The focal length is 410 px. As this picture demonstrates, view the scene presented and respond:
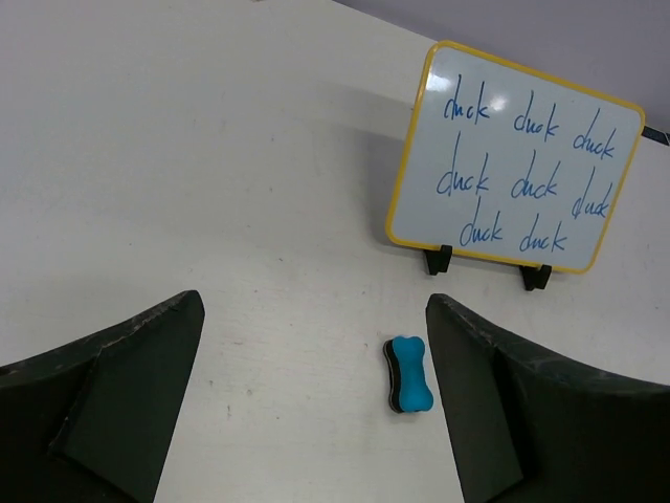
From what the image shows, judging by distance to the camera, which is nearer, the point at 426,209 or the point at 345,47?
the point at 426,209

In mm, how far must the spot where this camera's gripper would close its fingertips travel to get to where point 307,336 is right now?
258

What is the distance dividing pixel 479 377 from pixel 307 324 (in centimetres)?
31.5

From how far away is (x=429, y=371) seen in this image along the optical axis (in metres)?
0.431

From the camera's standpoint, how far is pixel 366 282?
446 mm

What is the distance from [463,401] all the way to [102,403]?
0.288 ft

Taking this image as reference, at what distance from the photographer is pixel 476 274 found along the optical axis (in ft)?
1.653

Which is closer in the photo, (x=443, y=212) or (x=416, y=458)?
(x=416, y=458)

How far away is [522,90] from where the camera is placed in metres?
0.437

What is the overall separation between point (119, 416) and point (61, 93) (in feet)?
1.420

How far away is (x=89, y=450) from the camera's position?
83 millimetres

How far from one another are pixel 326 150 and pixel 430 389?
0.295 m

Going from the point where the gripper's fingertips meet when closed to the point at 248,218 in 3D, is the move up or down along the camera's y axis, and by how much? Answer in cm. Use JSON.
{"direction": "up", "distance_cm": 5.5}

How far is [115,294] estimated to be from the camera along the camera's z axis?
355mm

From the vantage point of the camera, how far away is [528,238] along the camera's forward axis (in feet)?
1.616

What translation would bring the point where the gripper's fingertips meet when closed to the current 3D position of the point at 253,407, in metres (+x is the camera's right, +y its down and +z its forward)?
(-0.059, 0.116, 0.209)

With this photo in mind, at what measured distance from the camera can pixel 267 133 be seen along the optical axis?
0.477 m

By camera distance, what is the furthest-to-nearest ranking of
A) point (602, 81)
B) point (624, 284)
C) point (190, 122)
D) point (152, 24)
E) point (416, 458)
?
point (602, 81)
point (624, 284)
point (152, 24)
point (190, 122)
point (416, 458)

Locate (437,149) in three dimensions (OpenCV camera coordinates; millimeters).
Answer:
(116, -112, 434)

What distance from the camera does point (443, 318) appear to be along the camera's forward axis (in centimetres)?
12.7

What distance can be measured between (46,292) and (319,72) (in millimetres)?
410

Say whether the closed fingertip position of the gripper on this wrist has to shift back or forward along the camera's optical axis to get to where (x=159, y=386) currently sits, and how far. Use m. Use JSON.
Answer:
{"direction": "back", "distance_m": 0.033}

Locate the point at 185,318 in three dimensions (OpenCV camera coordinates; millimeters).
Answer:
(-48, 21, 138)

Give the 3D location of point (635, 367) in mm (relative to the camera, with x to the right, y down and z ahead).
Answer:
(407, 147, 535)

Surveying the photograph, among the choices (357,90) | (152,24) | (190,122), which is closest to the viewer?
(190,122)

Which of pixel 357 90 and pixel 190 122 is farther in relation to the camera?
pixel 357 90

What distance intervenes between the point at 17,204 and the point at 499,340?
41.0 cm
